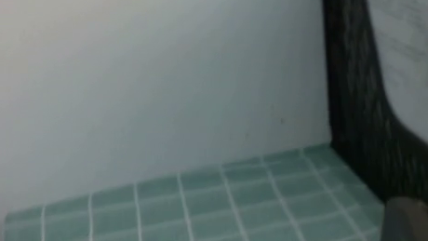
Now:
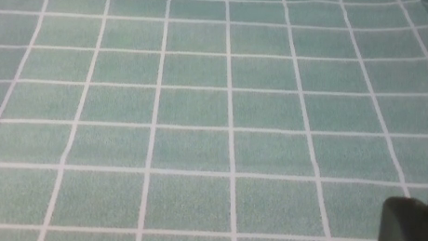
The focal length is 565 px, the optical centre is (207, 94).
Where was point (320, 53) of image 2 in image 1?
out of view
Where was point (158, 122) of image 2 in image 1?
out of view
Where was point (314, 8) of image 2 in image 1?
[270, 233]
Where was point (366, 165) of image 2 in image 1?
out of view
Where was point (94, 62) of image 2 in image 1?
out of view
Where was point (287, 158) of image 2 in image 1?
out of view
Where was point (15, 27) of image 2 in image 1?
out of view
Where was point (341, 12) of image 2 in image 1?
[294, 231]
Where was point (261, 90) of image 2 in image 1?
out of view
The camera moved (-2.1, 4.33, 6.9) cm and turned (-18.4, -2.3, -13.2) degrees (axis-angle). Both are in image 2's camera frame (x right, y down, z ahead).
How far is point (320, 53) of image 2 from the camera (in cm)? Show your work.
Same point in image 1: out of view, so can't triangulate
Depth by eye ≈ 43.2 cm
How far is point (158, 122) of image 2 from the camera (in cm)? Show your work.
Same point in image 1: out of view, so can't triangulate
Depth by eye ≈ 36.7 cm
